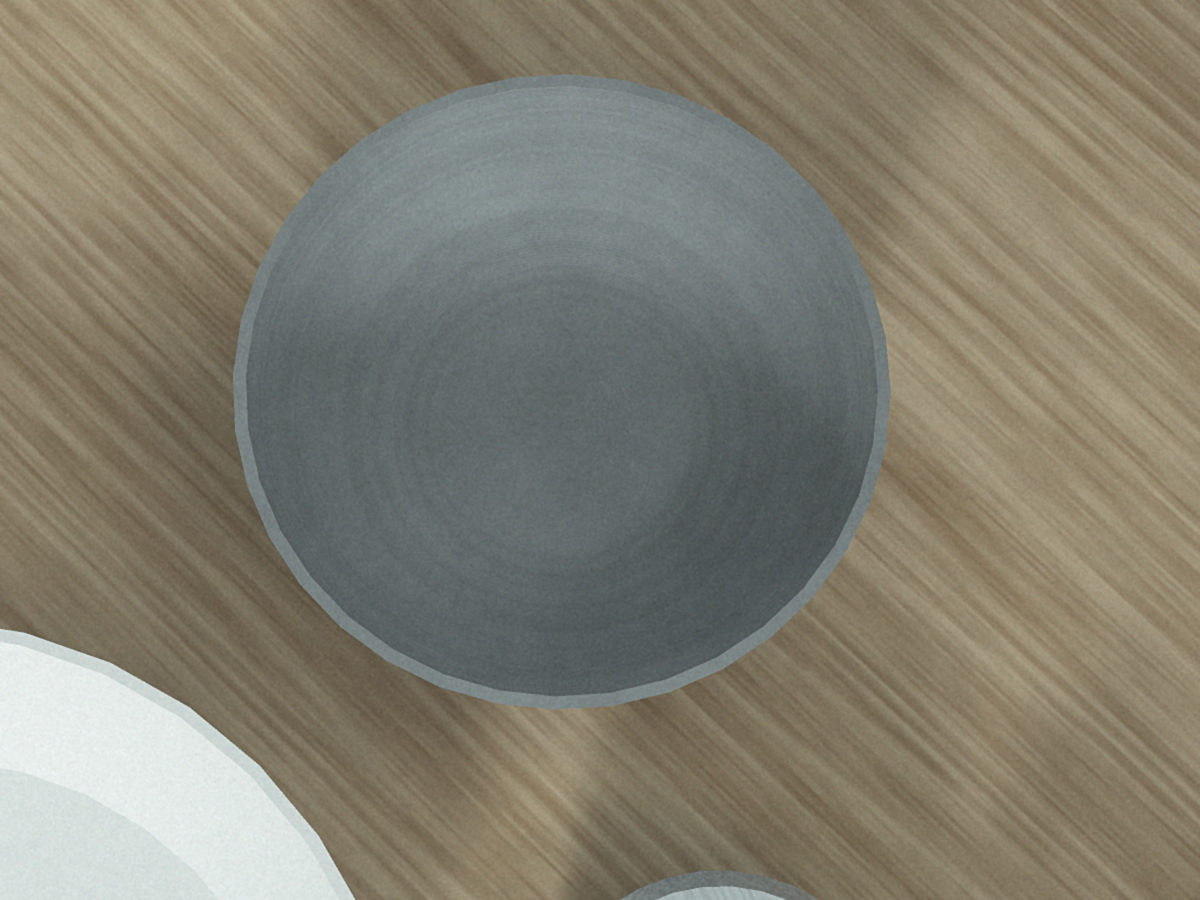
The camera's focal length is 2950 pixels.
distance from camera to the bowl at (561,391) (inches):
28.8
camera depth of the spot at pixel (542,712) (inches):
28.2
distance from camera to the spot at pixel (46,790) (inches):
27.8
distance from camera to the spot at pixel (665,888) (inches):
26.5
